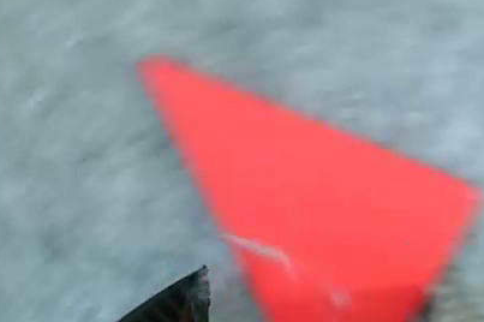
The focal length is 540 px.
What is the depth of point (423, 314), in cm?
11.9
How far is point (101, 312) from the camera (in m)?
0.13
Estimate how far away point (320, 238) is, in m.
0.11
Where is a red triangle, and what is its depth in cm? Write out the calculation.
Pixel: (341, 230)
Edge pixels: (237, 254), (417, 163)
Apparent size = sqrt((417 - 237)^2 + (254 - 163)^2) = 202 px
Physical size ≈ 4.2 cm
Distance = focal length * physical size / apparent size = 540 * 4.2 / 202 = 11.2 cm
